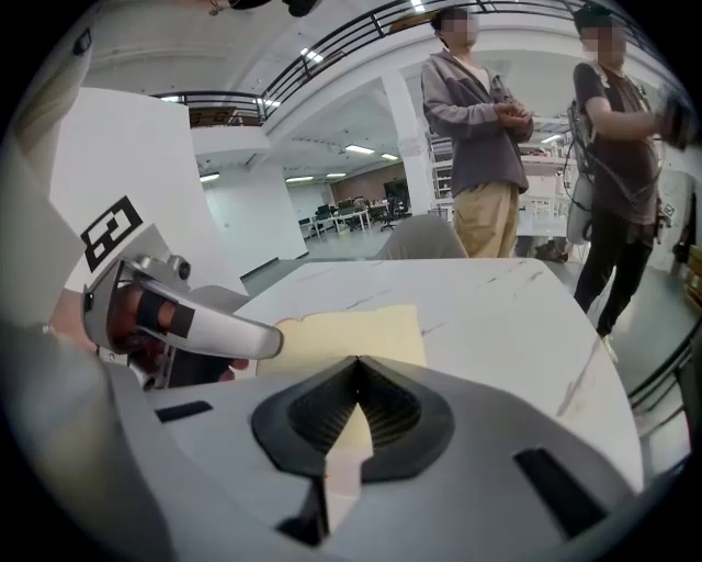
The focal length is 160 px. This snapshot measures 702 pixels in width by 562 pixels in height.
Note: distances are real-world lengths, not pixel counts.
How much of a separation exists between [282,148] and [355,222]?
2.929 m

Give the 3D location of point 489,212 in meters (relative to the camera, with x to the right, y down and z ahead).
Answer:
(0.522, -0.252, 0.519)

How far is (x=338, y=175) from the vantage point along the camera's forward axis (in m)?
4.885

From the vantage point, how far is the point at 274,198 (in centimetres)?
374.8

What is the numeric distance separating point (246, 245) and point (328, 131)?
10.030 feet

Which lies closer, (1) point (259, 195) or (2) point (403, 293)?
(2) point (403, 293)

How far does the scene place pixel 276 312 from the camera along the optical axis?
33.6 cm

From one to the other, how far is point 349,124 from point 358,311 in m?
3.885

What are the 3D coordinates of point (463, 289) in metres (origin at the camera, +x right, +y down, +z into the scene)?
(0.185, 0.021, 0.256)

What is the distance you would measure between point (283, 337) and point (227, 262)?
1204mm

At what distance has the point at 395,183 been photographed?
4735mm

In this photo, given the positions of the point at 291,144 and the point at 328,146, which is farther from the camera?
the point at 328,146

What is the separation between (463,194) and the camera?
57.1cm

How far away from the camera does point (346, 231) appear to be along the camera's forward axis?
5215 mm

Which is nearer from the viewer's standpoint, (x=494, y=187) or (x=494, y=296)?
(x=494, y=296)

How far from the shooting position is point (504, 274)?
0.832ft

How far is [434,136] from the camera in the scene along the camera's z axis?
147.4 cm

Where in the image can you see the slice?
[354, 334]
